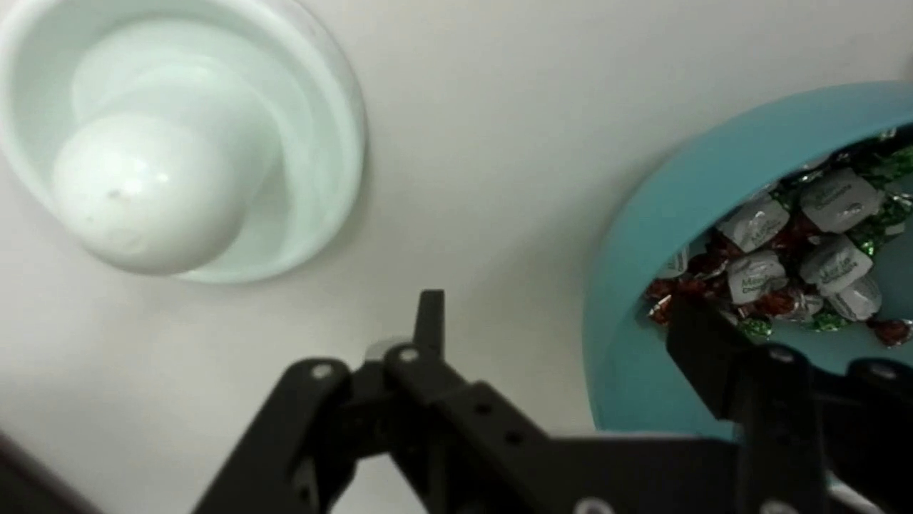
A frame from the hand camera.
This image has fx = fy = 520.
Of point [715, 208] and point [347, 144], point [347, 144] is lower.
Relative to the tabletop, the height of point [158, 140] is 0.053 meters.
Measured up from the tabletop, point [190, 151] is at 0.053 meters.
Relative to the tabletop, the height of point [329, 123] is 0.016 meters.
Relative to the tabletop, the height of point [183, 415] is 0.000 meters.
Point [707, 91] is 0.000 meters above the tabletop.
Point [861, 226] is 0.016 meters above the tabletop.
